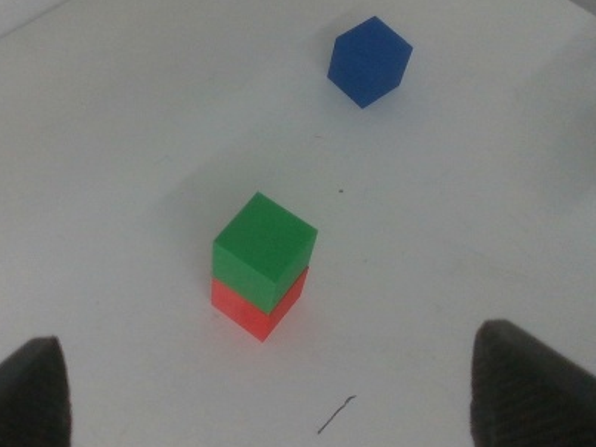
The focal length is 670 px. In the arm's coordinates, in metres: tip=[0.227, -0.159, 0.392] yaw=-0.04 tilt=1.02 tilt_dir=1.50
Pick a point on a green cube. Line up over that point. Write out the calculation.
Green cube: pixel (263, 244)
Spot straight below the gripper: below the picture
Gap right in the picture ~ 0.011 m
Gap up in the picture ~ 0.192 m
Picture right, in the arm's axes = (cos(yaw), sin(yaw)) = (cos(-0.04), sin(-0.04)) = (0.999, -0.040)
Picture up, in the arm's axes = (-sin(yaw), cos(yaw)) = (0.040, 0.999)
Move = gap right * picture right + gap up * picture up = 0.011 * (0.999, -0.040) + 0.192 * (0.040, 0.999) = (0.019, 0.191) m
Goal = tip + move = (0.227, -0.159) + (0.019, 0.191) = (0.246, 0.032) m
Length of the move = sqrt(0.019**2 + 0.191**2) = 0.192 m
Lined up before the move (within 0.02 m)? 0.192 >= 0.02, so no
